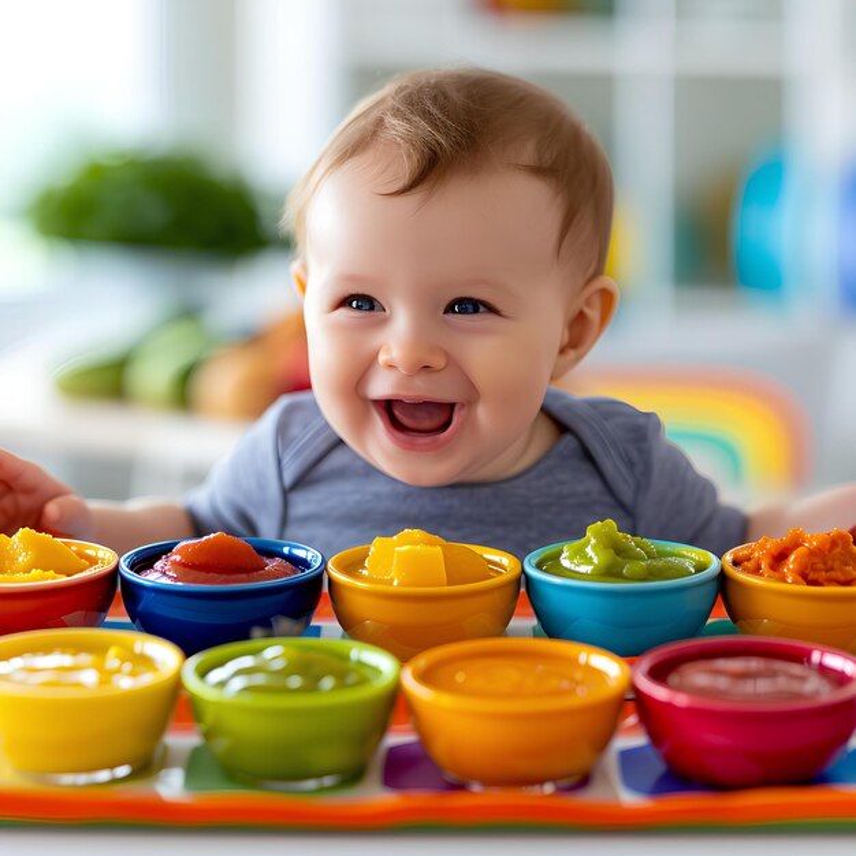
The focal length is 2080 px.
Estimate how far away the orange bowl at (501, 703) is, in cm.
66.4
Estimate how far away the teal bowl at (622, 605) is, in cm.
76.5
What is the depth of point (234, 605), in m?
0.763
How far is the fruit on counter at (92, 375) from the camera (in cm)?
249.0
